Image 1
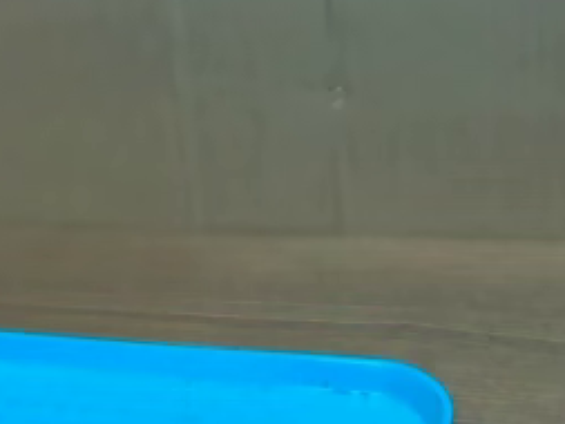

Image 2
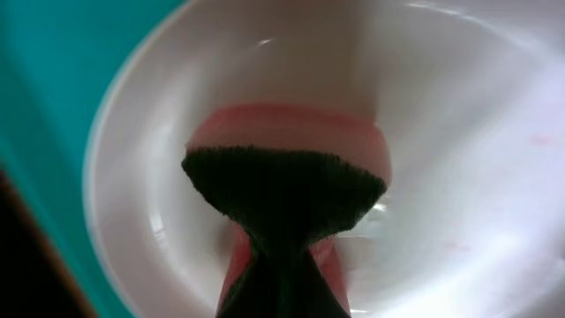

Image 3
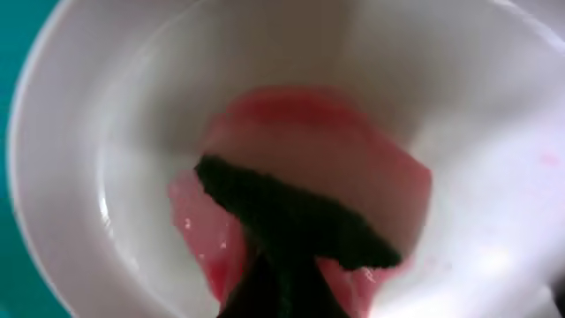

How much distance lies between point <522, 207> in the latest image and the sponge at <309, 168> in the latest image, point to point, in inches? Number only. 2.7
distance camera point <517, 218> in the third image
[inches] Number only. 3.6
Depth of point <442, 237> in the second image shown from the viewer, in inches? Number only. 4.3
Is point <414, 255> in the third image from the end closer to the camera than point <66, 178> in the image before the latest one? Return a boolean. False
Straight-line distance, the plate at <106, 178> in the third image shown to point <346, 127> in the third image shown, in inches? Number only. 3.3
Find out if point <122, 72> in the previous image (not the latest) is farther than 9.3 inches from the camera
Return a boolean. False
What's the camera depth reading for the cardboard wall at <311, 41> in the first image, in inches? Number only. 24.3
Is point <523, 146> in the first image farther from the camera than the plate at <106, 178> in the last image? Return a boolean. True
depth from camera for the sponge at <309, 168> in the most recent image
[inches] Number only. 3.5
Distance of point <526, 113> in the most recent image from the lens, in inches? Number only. 3.0
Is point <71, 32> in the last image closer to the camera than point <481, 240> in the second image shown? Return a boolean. True
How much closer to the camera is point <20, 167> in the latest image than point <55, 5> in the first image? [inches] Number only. 23.0
